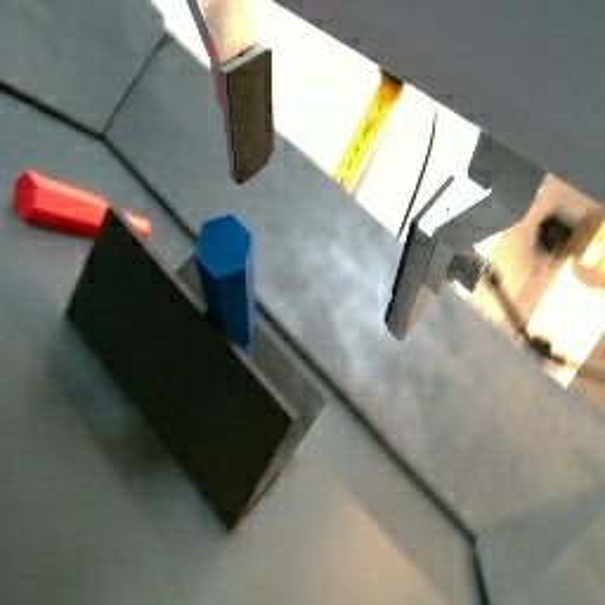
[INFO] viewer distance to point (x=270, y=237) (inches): 17.7
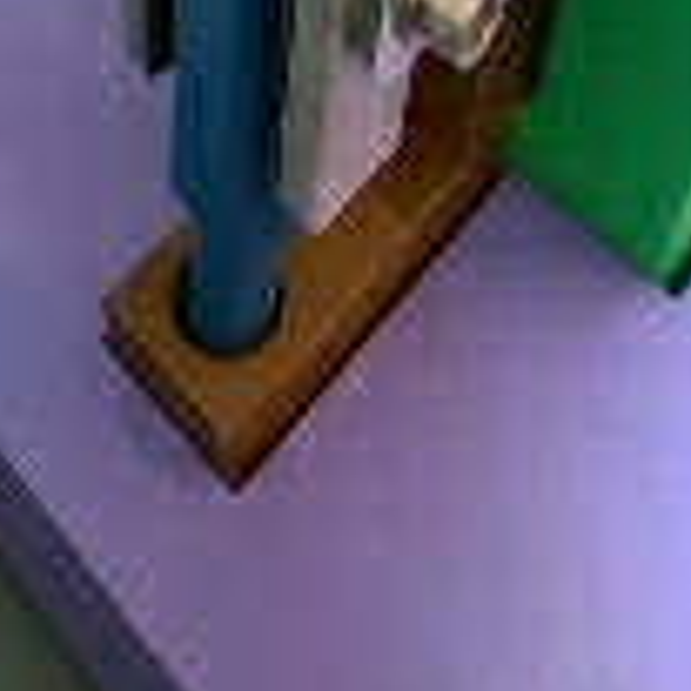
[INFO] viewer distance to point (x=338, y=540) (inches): 6.6
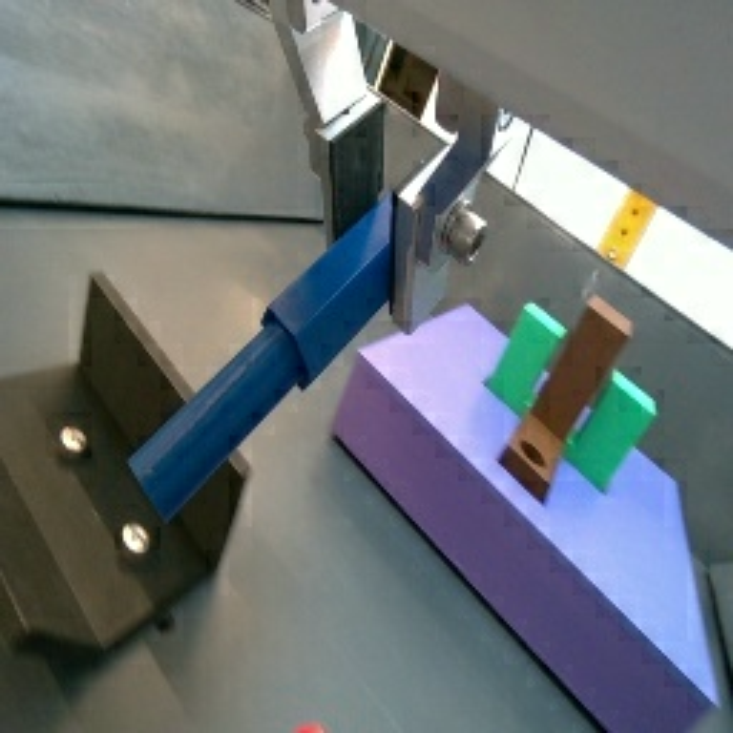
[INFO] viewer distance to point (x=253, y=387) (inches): 4.5
